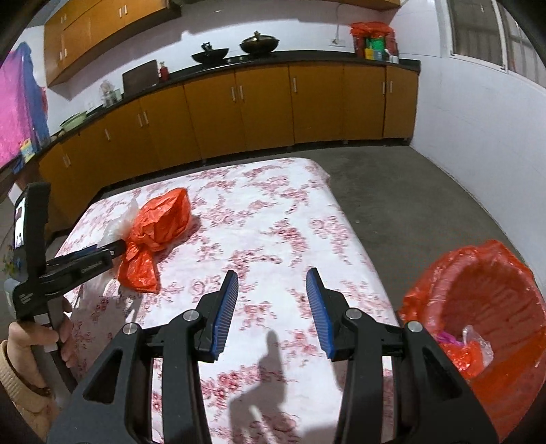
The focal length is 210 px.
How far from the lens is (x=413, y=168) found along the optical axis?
1.316 meters

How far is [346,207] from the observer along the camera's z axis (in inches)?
41.68

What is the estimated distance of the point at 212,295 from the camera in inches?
3.69

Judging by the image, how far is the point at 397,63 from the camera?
4.010ft

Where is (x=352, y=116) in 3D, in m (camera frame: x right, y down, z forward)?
(0.630, -0.834, 1.431)

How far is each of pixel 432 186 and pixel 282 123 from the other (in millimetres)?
1175

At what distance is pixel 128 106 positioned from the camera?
1.150m

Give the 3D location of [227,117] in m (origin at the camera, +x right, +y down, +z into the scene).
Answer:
(-0.324, -0.759, 1.368)

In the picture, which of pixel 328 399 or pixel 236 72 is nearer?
pixel 328 399

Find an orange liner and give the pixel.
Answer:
[478, 307]

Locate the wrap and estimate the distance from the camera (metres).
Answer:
[119,222], 0.222 metres

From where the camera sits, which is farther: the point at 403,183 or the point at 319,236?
the point at 403,183

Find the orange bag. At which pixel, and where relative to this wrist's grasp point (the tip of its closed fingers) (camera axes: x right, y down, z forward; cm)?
(157, 229), offset (-13.7, -2.9, 9.4)

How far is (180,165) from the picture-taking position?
162.5 cm

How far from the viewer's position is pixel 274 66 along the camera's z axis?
3.789ft

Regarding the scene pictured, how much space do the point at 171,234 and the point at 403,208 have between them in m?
1.136

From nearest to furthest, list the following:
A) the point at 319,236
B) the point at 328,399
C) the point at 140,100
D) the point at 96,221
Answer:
the point at 328,399
the point at 319,236
the point at 96,221
the point at 140,100

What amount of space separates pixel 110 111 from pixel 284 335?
6.263ft

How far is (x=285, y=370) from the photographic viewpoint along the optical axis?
0.132m

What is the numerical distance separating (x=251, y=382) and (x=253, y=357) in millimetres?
22
